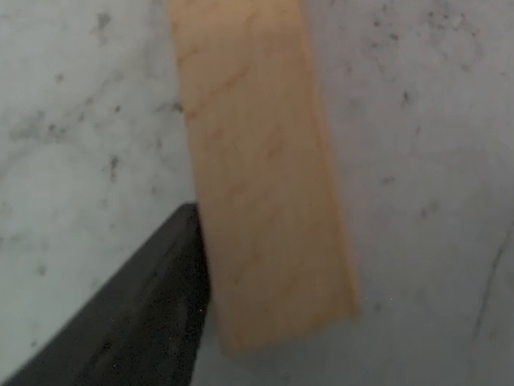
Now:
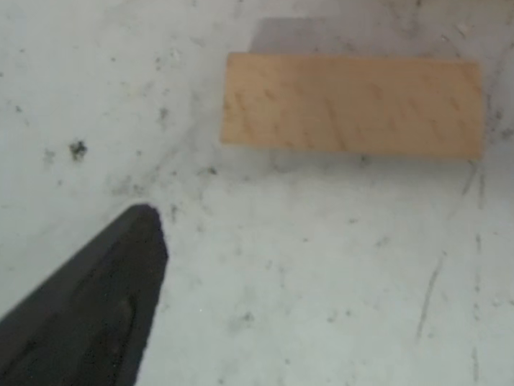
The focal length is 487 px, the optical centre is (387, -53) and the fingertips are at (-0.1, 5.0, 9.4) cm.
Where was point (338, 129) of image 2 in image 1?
[375, 52]
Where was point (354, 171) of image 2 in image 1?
[393, 113]
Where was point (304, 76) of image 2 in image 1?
out of view
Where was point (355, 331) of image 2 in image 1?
[388, 331]
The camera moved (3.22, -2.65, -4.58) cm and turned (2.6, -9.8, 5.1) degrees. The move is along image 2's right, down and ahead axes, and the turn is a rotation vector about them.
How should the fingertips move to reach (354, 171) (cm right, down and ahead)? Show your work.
In image 1: (393, 113)
Lens distortion: small
Without the rotation = (393, 113) rotated by (-2.6, 9.8, -5.1) degrees = (494, 137)
Disparity in x = 494 - 354 = 140 px
Pixels from centre = 494 - 387 = 107 px
Depth = (focal length * move right - pixels from centre * move ahead) / disparity = (487 * 3.22 - 107 * (-4.58)) / 140 = (1568.14 - (-490.06)) / 140 = 2058.2 / 140 = 14.7 cm
Right of the camera ≈ -1.0 cm
Down from the camera ≈ 6.3 cm
From the fingertips = (right, down, depth) - fingertips = (-1.0, 6.3, 14.7) - (-0.1, 5.0, 9.4) = (-0.9, 1.3, 5.3) cm
Between the fingers? no
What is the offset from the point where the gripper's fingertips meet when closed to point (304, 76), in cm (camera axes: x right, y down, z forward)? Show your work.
In image 1: out of view, so can't triangulate
Estimated depth ≈ 14.2 cm
Right of the camera ≈ -2.4 cm
Down from the camera ≈ 3.5 cm
From the fingertips = (right, down, depth) - fingertips = (-2.4, 3.5, 14.2) - (-0.1, 5.0, 9.4) = (-2.3, -1.5, 4.8) cm
Between the fingers? no
